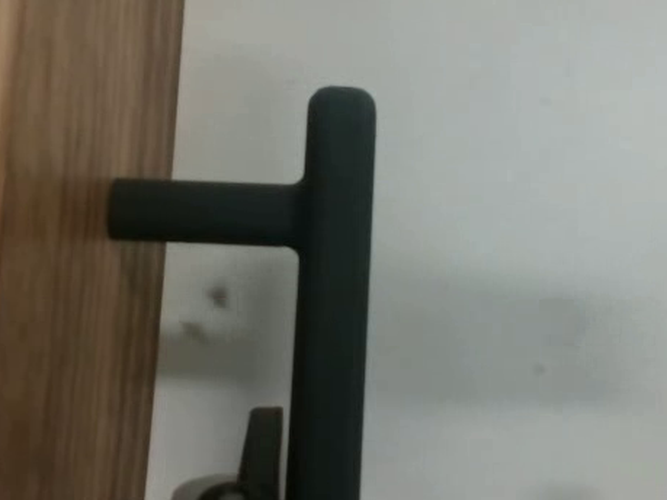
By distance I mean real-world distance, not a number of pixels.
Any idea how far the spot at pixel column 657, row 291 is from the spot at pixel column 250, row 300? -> 116 millimeters.
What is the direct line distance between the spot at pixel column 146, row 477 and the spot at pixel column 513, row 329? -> 110 millimeters.
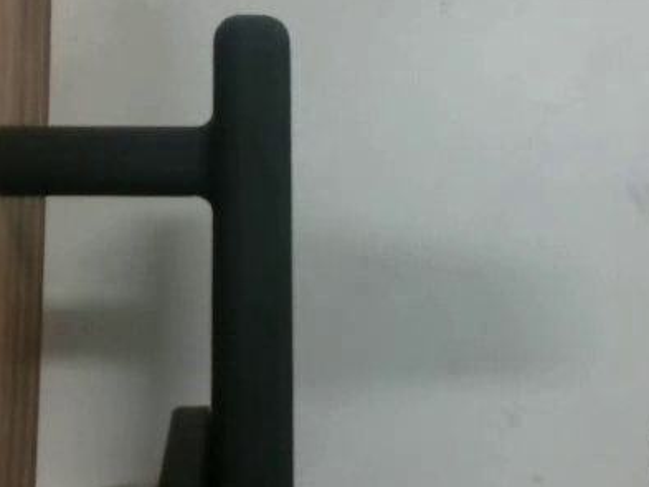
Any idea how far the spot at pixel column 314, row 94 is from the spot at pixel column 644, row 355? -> 112 millimeters.
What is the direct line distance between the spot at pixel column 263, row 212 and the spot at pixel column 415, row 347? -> 118 millimeters.
